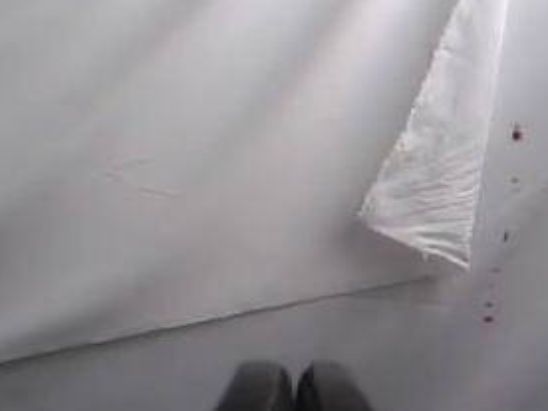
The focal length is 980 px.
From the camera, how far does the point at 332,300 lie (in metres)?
1.288

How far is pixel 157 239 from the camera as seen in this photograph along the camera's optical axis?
1.292m

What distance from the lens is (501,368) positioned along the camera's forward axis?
4.188 ft

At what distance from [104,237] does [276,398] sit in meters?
1.216

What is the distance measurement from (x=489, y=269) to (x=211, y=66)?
0.441m

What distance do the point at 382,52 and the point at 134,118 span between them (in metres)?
0.329

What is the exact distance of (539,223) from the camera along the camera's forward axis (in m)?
1.241

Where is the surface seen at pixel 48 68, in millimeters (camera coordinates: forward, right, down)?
(1269, -291, -177)

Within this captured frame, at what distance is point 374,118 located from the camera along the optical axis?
122.8cm

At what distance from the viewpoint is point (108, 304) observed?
1.315m

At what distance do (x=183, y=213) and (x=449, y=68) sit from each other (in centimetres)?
38.8

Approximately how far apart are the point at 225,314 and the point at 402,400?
0.262 m

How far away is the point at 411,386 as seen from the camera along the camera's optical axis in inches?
51.10

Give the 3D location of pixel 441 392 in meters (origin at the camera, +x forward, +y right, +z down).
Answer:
(1.293, 0.222, 0.247)

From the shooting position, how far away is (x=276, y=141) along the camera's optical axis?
1251 mm

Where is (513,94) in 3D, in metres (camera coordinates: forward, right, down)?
(1.216, 0.297, -0.138)

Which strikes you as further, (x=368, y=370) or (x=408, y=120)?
(x=368, y=370)

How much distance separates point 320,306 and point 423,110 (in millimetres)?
294

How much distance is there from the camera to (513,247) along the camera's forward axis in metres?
1.250
